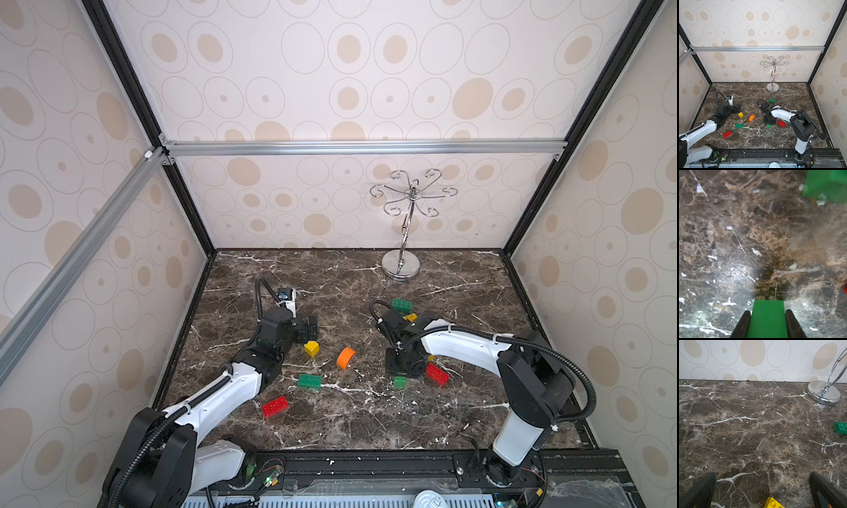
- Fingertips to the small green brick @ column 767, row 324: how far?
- 1.1 cm
